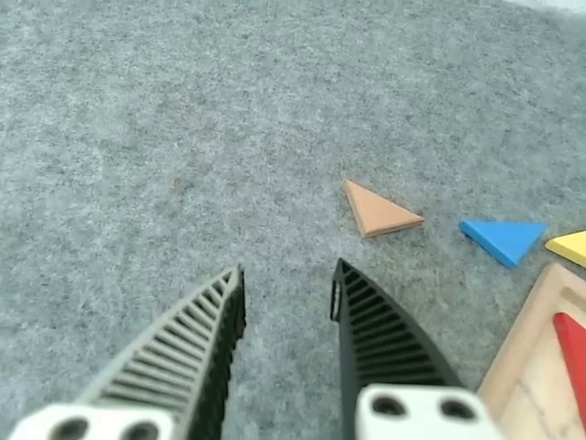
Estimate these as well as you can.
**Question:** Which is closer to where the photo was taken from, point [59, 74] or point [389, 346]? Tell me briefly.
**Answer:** point [389, 346]

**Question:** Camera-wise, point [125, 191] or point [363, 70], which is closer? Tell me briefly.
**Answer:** Pretty sure it's point [125, 191].

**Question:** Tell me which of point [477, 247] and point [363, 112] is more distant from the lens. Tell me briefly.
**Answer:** Point [363, 112] lies farther out.

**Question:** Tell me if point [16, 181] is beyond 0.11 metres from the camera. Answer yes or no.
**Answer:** yes

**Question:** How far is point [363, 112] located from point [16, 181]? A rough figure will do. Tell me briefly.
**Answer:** Just about 0.20 metres.

